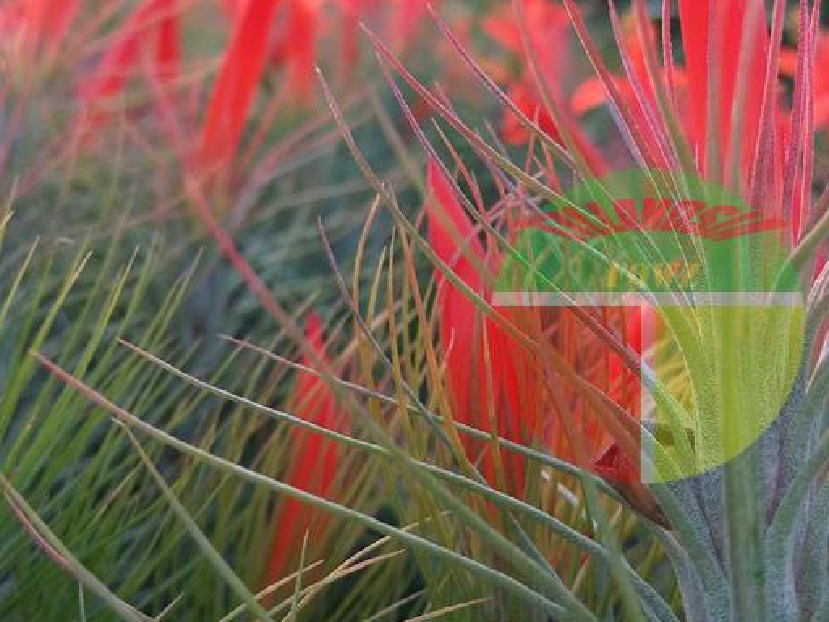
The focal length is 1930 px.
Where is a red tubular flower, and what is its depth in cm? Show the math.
Location: (476, 344)
Edge pixels: (431, 162), (515, 493)
Size in pixels = sqrt((515 - 431)**2 + (493 - 162)**2) = 341 px
Real size ~ 3.9 cm
Depth = focal length * real size / size in pixels = 1930 * 3.9 / 341 = 22.1 cm
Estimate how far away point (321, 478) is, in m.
0.249
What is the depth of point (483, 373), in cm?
22.1
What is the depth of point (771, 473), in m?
0.185
